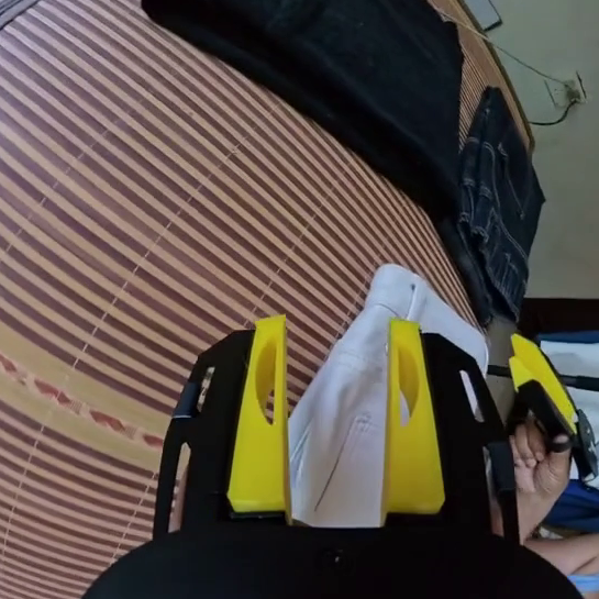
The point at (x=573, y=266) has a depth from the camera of 112 centimetres.
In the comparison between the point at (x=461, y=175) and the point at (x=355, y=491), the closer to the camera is the point at (x=355, y=491).
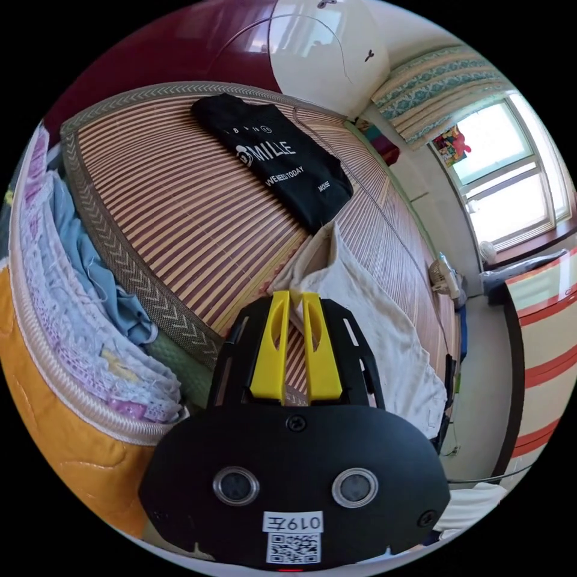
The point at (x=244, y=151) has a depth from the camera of 26 centimetres.
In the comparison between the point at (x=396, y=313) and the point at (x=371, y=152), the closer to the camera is the point at (x=396, y=313).
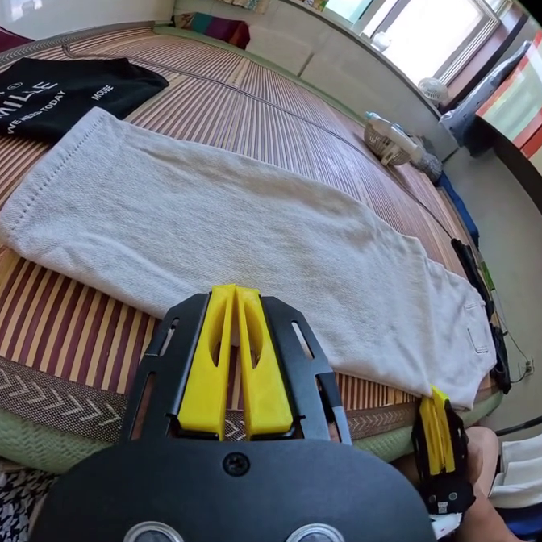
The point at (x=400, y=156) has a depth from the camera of 102 centimetres.
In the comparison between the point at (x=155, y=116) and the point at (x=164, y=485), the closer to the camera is the point at (x=164, y=485).
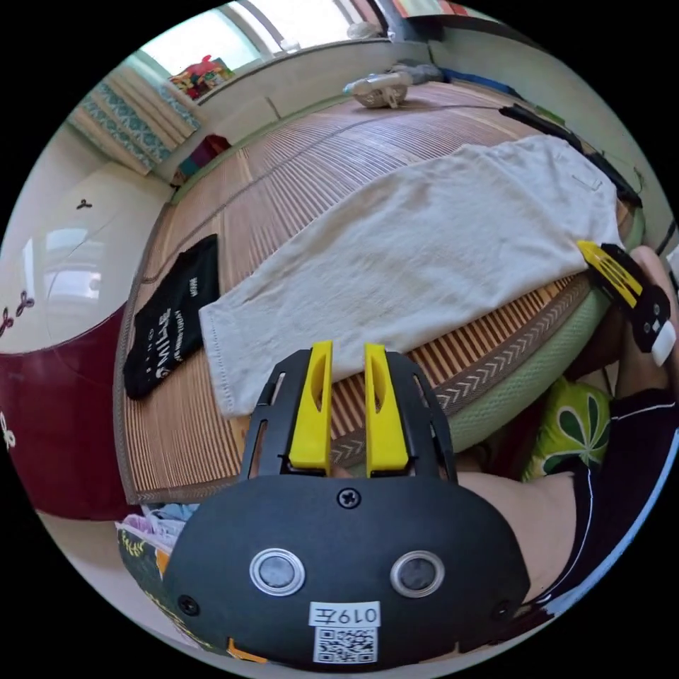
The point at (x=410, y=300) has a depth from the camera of 25 centimetres.
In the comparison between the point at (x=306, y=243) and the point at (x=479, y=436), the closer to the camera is the point at (x=479, y=436).
